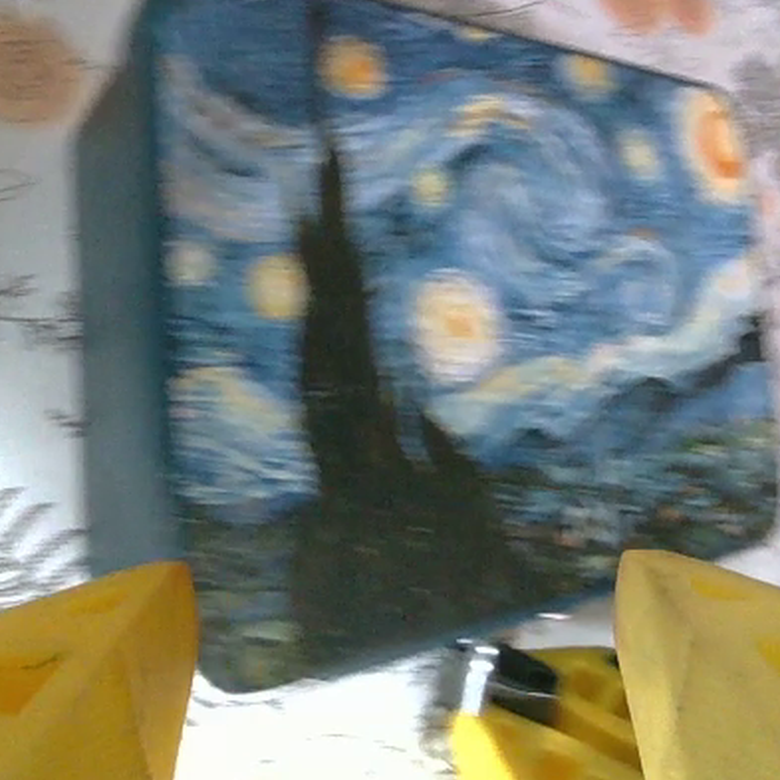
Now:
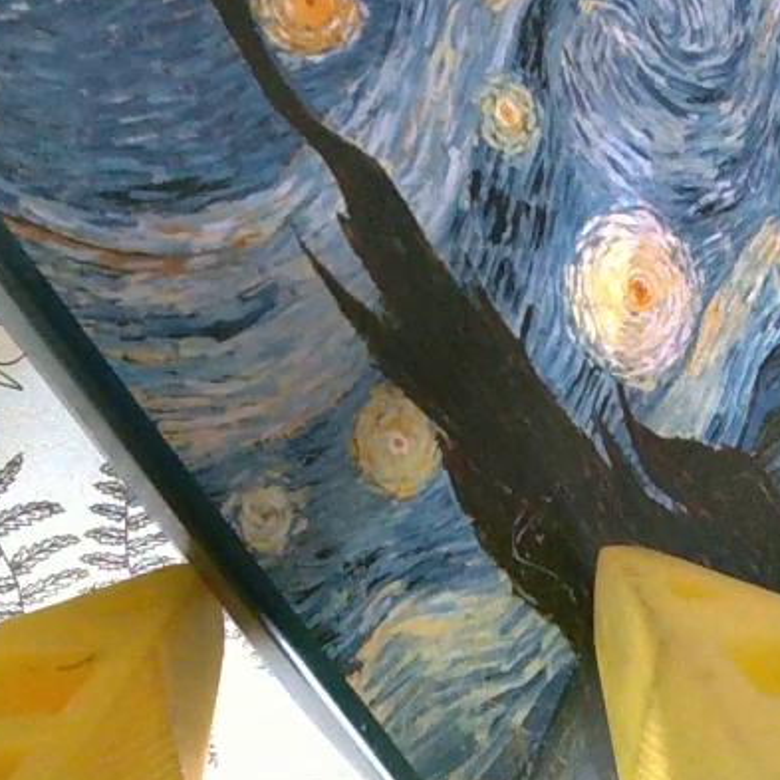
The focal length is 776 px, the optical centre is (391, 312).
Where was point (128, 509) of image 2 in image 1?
hidden
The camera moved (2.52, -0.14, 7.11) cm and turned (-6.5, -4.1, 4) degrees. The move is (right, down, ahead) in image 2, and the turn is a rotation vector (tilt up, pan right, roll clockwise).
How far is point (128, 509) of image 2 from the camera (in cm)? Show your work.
Match in image 1: hidden, so can't triangulate
Depth by eye ≈ 13.9 cm
